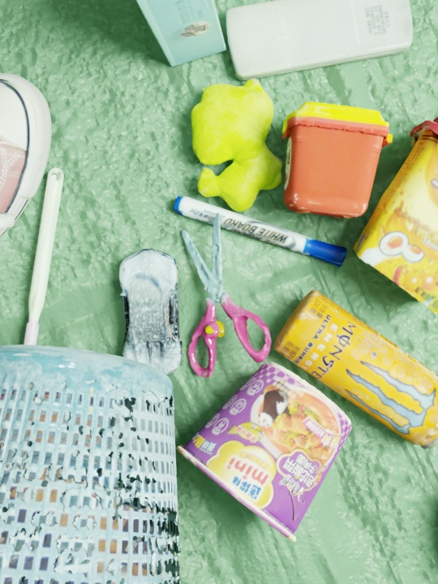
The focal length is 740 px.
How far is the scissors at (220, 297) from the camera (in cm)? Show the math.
Edge pixels: (217, 214), (258, 362)
Actual span across the view ≈ 12.2 cm
Span in pixels = √((258 − 217)² + (362 − 214)²) = 154 px
Distance from the camera = focal length × actual span / span in pixels = 740 × 12.2 / 154 = 58.6 cm
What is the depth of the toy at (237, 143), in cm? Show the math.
Edge pixels: (245, 82), (244, 211)
Actual span across the view ≈ 10.4 cm
Span in pixels = √((245 − 244)² + (211 − 82)²) = 129 px
Distance from the camera = focal length × actual span / span in pixels = 740 × 10.4 / 129 = 59.7 cm
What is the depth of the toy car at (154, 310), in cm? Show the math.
Edge pixels: (147, 248), (152, 367)
Actual span across the view ≈ 9.6 cm
Span in pixels = √((152 − 147)² + (367 − 248)²) = 119 px
Distance from the camera = focal length × actual span / span in pixels = 740 × 9.6 / 119 = 59.7 cm
